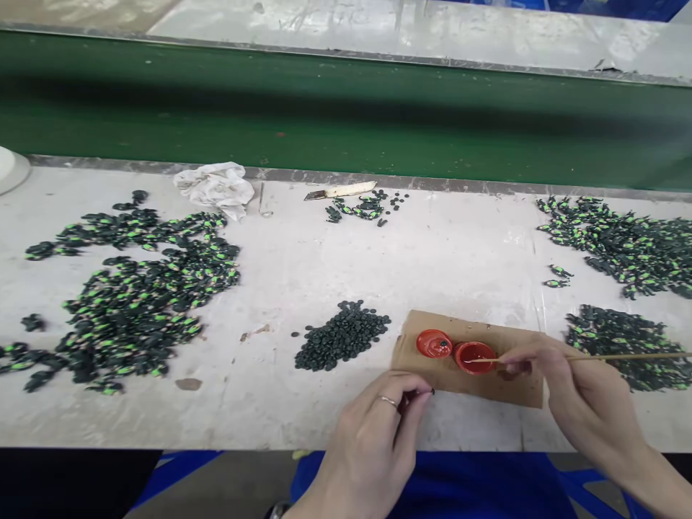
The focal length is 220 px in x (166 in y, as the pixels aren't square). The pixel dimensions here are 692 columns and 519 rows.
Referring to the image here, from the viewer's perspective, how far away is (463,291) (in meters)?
0.253

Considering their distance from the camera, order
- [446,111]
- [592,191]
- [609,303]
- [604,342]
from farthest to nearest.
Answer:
[446,111]
[592,191]
[609,303]
[604,342]

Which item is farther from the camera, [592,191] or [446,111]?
[446,111]

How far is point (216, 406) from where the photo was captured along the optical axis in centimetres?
26.2

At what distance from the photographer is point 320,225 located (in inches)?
12.78

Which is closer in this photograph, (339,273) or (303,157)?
(339,273)

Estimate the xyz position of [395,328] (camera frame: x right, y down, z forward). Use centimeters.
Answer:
(5.8, 10.7, 25.4)

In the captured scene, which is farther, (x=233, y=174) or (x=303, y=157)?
(x=303, y=157)

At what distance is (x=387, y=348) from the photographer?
0.248 meters

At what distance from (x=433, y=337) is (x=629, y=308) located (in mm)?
270

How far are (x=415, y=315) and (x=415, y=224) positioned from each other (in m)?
0.162

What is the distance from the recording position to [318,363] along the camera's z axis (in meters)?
0.254

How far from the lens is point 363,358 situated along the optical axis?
24.9 cm

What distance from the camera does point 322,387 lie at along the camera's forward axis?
24.7cm

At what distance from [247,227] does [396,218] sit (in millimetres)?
200

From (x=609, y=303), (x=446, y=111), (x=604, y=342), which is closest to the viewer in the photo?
(x=604, y=342)

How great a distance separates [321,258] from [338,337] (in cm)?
12.7

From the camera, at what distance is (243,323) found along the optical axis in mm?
291

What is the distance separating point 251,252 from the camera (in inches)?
12.77

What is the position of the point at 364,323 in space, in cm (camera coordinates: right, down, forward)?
(2.2, 9.6, 25.7)

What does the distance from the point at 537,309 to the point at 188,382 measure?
1.323ft

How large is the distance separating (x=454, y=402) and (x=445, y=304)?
0.132 m

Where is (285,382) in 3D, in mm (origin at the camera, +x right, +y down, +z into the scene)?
(-59, 171, 257)
